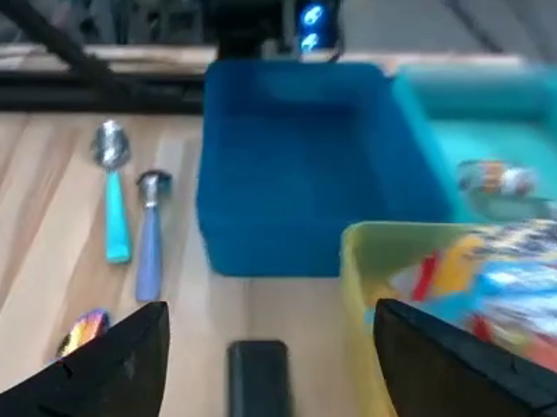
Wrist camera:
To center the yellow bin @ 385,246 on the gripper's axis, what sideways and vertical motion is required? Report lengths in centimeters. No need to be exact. right by 9; down by 5
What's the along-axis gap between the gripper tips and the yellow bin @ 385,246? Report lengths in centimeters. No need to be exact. 19
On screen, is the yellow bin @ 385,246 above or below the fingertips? above
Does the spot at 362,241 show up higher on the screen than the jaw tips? yes
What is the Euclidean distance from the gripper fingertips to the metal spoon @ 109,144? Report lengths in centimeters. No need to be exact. 40
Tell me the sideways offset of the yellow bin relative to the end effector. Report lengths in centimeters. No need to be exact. right by 9
